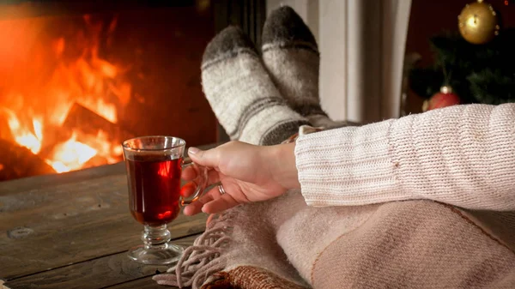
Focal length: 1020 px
[request] I'd like the distance from the camera to the red ornament ball at (441, 99).
[reply] About 5.9 feet.
[request] Does the width of the glass mug at (158, 192) exceed 0.1 feet? Answer yes or no.
[reply] Yes.
[request] Work out how far the glass mug at (158, 192) is from the camera's viewpoint.
[reply] About 3.7 feet.
